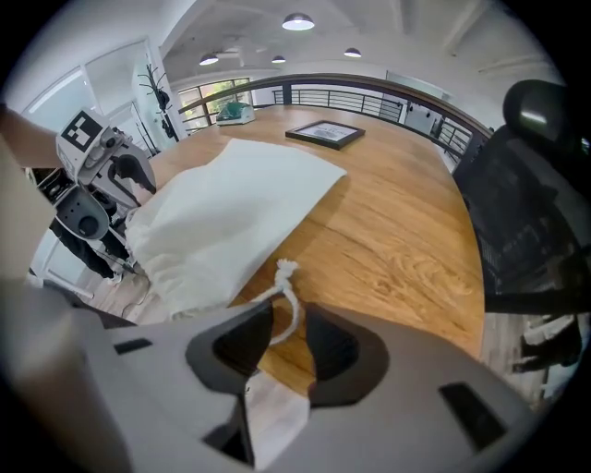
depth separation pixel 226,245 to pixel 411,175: 8.5 cm
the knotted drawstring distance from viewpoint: 12.3 cm
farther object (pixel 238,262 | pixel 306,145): Pixel 306,145
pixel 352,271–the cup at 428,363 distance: Not in this picture
